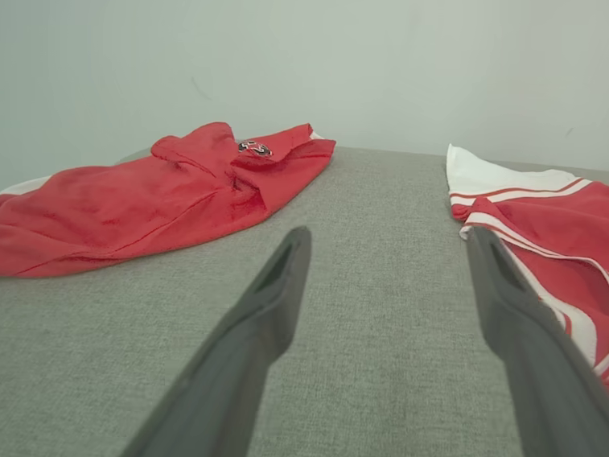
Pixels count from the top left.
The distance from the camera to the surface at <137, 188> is thirteen inches.
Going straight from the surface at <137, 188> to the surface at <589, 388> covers thirteen inches.
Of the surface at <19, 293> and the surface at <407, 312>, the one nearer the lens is the surface at <407, 312>.
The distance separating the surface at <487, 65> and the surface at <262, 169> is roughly fifteen inches.
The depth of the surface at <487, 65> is twenty inches.
